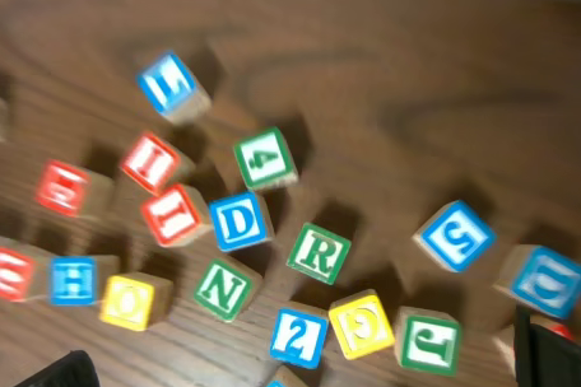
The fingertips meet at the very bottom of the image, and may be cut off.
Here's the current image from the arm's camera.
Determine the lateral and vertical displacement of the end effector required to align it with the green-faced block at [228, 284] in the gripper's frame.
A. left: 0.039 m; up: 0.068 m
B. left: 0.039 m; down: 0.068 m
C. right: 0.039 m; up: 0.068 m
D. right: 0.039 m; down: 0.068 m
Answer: B. left: 0.039 m; down: 0.068 m
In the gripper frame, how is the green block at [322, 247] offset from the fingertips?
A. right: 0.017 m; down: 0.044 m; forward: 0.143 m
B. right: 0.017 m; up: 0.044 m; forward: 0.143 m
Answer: A. right: 0.017 m; down: 0.044 m; forward: 0.143 m
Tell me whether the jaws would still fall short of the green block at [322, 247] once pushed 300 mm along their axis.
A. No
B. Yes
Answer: A. No
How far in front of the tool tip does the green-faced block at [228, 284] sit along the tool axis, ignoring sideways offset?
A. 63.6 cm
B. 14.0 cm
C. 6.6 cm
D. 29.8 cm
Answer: B. 14.0 cm
